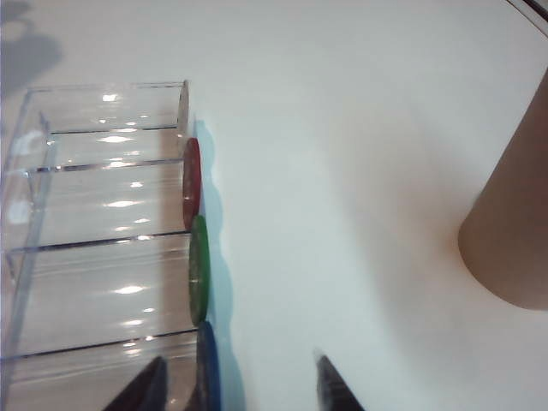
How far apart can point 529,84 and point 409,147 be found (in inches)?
5.06

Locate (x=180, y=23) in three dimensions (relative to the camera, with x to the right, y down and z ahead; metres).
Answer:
(-0.070, -0.129, 0.279)

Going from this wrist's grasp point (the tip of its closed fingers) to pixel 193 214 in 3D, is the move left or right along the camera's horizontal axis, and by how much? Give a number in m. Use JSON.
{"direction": "left", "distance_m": 0.024}

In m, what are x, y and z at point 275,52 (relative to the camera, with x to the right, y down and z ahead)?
(-0.002, -0.104, 0.268)

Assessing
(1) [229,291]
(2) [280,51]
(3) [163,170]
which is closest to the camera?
(1) [229,291]

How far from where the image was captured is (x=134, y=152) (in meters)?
0.195

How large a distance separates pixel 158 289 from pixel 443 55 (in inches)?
10.25

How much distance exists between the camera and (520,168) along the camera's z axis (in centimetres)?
13.6

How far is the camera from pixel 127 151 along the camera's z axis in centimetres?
19.5

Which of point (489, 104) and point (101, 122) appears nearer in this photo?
point (101, 122)

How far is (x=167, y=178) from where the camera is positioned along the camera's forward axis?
0.614ft

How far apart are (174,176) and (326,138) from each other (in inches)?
3.42

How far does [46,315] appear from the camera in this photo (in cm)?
14.2

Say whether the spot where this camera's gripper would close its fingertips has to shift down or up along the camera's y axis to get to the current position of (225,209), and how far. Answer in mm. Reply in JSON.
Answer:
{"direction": "up", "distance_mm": 35}

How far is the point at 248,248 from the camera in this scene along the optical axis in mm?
170

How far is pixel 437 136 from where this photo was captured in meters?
0.230

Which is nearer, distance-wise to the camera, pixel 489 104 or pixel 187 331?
pixel 187 331

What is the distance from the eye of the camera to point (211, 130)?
214 mm

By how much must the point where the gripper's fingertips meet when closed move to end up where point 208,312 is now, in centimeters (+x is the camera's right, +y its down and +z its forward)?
(-1.3, -0.3, 2.8)

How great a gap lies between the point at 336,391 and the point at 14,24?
0.300m

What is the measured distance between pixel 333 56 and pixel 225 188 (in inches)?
5.60

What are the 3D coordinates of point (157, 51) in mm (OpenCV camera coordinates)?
(-79, -99, 254)

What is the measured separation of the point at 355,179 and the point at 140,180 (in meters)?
0.107

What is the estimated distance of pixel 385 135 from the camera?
0.226 metres

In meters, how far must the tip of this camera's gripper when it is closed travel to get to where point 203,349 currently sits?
0.022

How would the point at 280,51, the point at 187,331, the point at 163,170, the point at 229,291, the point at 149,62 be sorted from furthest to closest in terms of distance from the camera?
1. the point at 280,51
2. the point at 149,62
3. the point at 163,170
4. the point at 229,291
5. the point at 187,331
